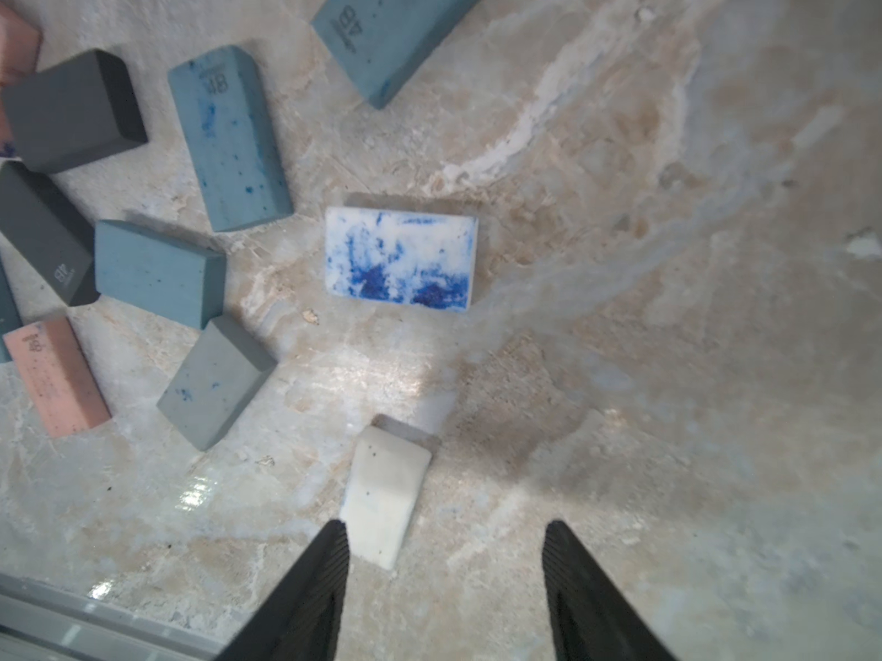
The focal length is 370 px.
Judged from the camera's view, is the sentence 'the black eraser @ (73, 115) is not on the gripper's right' false or true?
1: false
2: true
2: true
Suppose the black eraser @ (73, 115) and the small white eraser @ (390, 464) swapped spots. In the image, which side of the black eraser @ (73, 115) would the small white eraser @ (390, 464) then be on: left or right?
1: left
2: right
1: left
In top-left-origin pixel coordinates, would checking whether the y of the small white eraser @ (390, 464) exceeds the y of the black eraser @ (73, 115) return true?
1: yes
2: no
1: yes
